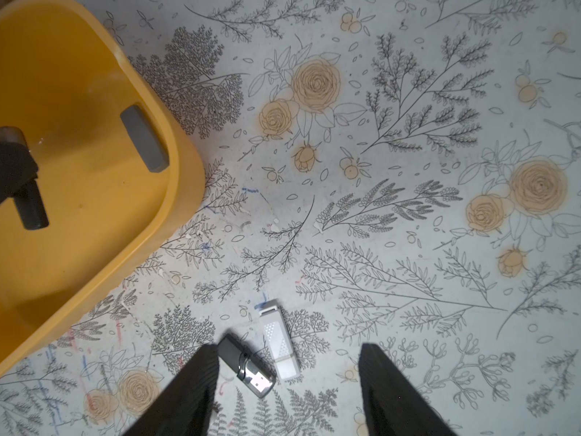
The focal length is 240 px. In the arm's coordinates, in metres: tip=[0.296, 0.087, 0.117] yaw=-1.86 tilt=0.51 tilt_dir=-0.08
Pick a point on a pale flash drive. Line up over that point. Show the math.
Pale flash drive: pixel (276, 333)
Spot straight below the gripper: (305, 288)
Error right in the picture ≈ -0.023 m
Error up in the picture ≈ -0.032 m
Picture right, in the arm's axes = (cos(yaw), sin(yaw)) = (cos(-1.86), sin(-1.86)) = (-0.285, -0.958)
Picture up, in the arm's axes = (-sin(yaw), cos(yaw)) = (0.958, -0.285)
Move = error right × picture right + error up × picture up = -0.023 × (-0.285, -0.958) + (-0.032) × (0.958, -0.285) = (-0.024, 0.031) m
Target = tip + move = (0.296, 0.087) + (-0.024, 0.031) = (0.272, 0.118) m
Distance to move = √((-0.024)² + 0.031²) = 0.039 m
Already lined up (within 0.02 m)? 0.039 ≥ 0.02, so no
